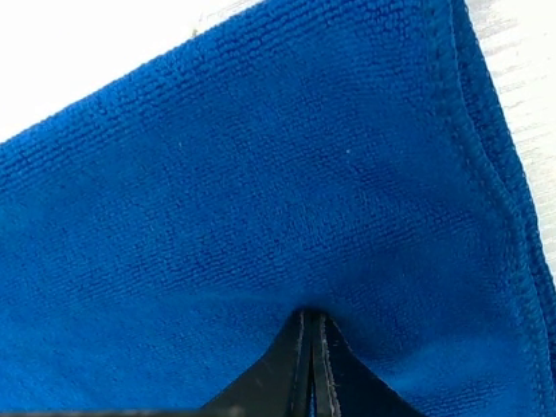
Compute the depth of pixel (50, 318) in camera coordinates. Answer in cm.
15.9 cm.

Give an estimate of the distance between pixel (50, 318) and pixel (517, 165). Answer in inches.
5.3 in.

